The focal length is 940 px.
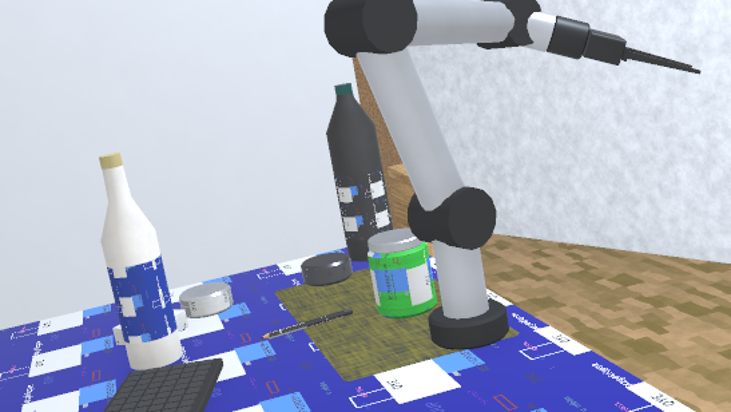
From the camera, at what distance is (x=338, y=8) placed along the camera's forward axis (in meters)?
1.094

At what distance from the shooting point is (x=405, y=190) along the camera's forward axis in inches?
115.79

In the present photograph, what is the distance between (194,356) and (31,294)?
61.0 cm

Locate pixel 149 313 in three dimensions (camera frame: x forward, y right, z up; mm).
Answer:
(1297, -299, -149)

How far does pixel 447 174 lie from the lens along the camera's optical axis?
1148 millimetres

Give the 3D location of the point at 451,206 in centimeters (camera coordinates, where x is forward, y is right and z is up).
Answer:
(113.9, 10.3, -0.1)

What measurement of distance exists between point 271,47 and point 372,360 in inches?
33.24

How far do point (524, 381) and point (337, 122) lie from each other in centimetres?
70.8

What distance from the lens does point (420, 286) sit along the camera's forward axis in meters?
1.329

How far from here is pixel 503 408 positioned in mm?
1001

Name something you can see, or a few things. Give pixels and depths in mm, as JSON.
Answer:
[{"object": "can", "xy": [206, 300], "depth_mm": 1501}, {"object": "pencil", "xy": [308, 324], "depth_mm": 1368}, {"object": "jar", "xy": [401, 274], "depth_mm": 1318}]

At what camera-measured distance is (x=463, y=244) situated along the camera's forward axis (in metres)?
1.154

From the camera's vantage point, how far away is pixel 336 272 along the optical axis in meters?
1.563

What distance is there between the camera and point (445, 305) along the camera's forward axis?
1.203m
